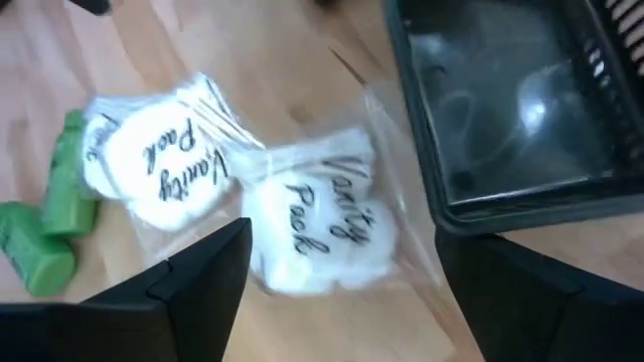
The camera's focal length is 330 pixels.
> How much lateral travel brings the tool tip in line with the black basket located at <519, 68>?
Right 3.2 inches.
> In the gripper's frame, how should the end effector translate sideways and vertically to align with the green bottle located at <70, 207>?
Left 7.5 inches and down 1.8 inches.
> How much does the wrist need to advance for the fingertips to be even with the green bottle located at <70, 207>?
Roughly 4.5 inches.
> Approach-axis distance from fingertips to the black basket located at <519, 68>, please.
Roughly 2.4 inches.
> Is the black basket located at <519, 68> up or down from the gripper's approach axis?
Up.
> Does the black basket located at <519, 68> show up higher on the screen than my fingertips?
Yes.
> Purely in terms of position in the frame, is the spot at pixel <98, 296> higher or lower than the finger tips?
Lower.
